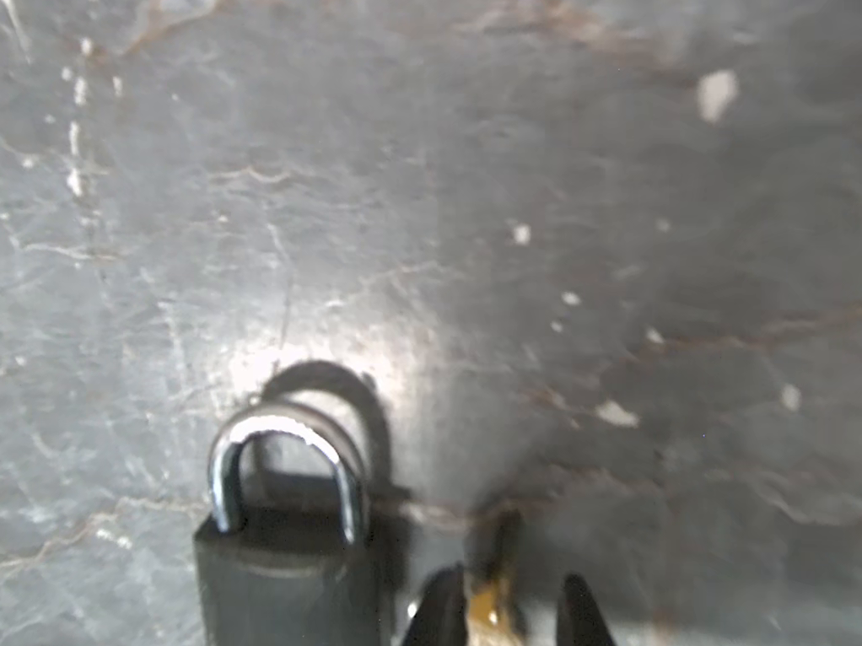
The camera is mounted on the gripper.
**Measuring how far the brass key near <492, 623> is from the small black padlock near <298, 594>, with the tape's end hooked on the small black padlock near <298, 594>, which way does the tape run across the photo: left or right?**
right

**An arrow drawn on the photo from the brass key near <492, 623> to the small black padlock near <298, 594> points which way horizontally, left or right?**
left

